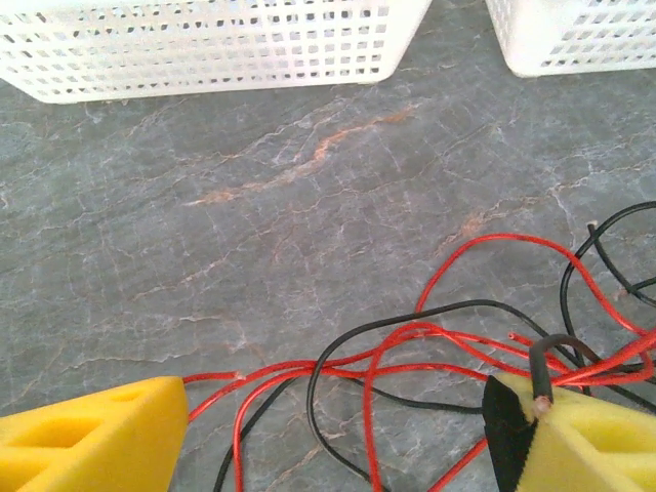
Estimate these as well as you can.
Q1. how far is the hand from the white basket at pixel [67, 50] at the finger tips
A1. 264 millimeters.

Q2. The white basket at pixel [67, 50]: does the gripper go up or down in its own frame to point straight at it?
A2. Up.

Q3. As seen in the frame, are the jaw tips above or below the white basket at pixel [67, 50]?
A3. Below.

